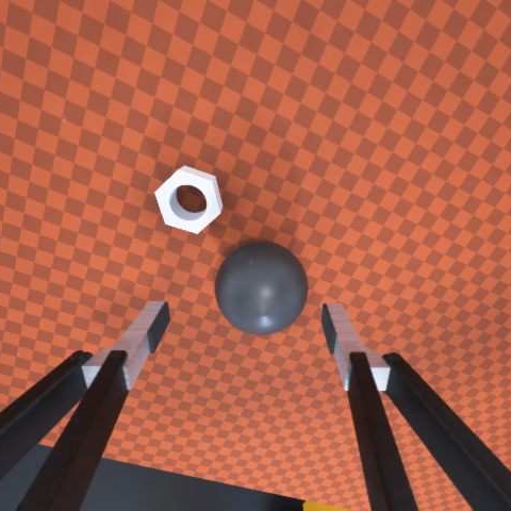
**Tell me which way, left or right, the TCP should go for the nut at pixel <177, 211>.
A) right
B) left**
B) left

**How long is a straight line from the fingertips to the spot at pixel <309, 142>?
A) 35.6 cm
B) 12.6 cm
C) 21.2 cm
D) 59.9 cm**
B) 12.6 cm

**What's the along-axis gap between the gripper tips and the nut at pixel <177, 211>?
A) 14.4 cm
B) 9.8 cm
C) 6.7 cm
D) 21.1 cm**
C) 6.7 cm

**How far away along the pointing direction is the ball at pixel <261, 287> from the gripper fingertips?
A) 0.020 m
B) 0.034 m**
A) 0.020 m

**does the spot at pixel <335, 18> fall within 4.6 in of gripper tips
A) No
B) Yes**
A) No

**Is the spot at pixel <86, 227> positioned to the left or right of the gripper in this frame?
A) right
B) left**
B) left

